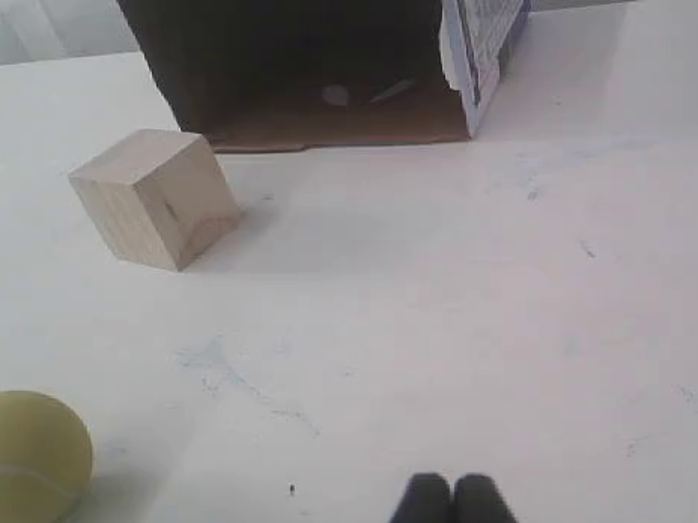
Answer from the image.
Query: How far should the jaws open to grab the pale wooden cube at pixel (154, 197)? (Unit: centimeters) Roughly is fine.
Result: 9
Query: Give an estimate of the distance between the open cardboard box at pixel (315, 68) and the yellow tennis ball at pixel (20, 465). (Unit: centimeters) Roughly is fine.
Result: 49
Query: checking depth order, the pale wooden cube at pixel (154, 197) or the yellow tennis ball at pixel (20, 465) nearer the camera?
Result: yellow tennis ball
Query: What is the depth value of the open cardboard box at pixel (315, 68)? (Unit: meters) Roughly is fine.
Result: 0.67
